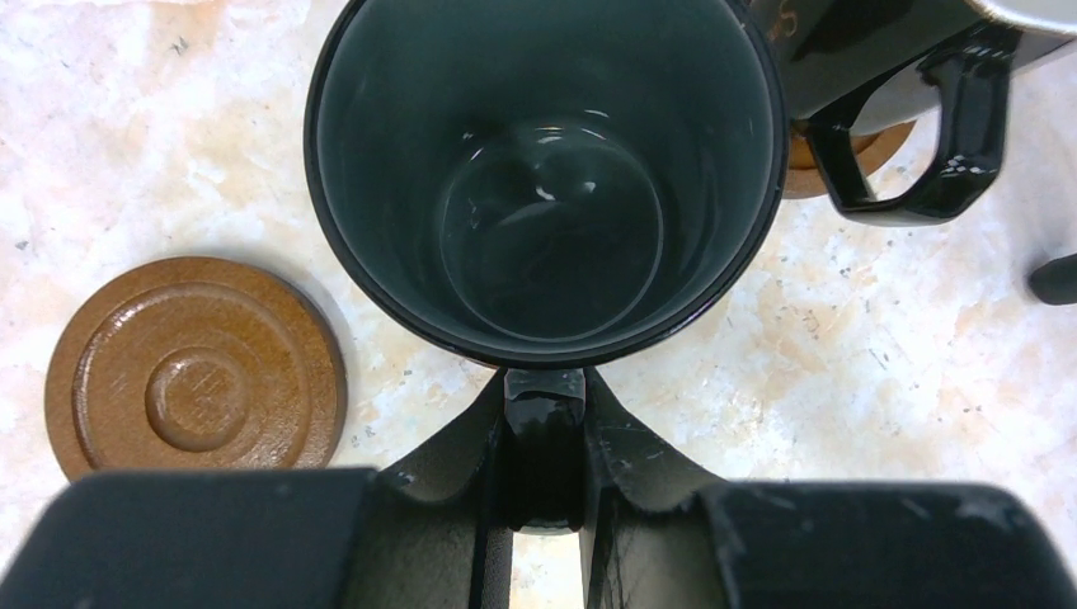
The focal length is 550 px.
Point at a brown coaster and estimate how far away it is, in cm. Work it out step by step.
Position in the image: (196, 379)
Opposite edges: (48, 372), (341, 358)
Apparent size = sqrt((341 - 48)**2 + (372 - 358)**2) = 293 px
Actual size ~ 10.8 cm
Depth = focal length * actual size / apparent size = 550 * 10.8 / 293 = 20.3 cm
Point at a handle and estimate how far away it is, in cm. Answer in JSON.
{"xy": [963, 69], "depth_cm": 12.5}
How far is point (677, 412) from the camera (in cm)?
23.0
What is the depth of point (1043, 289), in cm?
23.1
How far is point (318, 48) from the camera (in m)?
0.223
